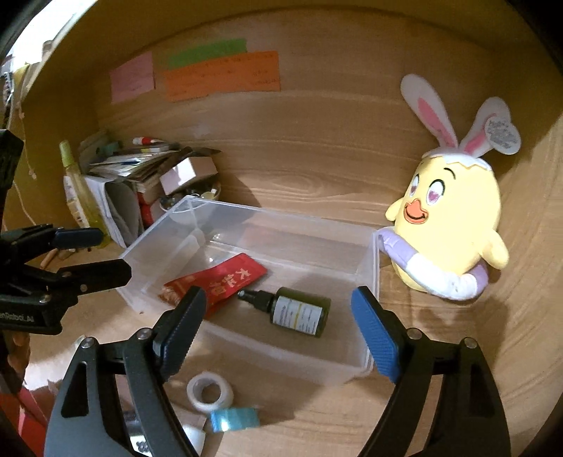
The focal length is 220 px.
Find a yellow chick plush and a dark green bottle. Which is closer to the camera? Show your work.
Yellow chick plush: at (446, 216), depth ~ 16.7 cm
Dark green bottle: at (296, 310), depth ~ 18.7 cm
Comparison: 16.7 < 18.7
Closer to the camera: yellow chick plush
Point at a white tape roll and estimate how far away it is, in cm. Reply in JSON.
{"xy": [208, 378], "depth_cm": 15.3}
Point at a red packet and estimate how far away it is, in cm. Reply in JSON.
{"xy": [221, 281], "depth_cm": 25.2}
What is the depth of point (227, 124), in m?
0.313
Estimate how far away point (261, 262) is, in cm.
29.4
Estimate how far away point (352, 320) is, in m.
0.220
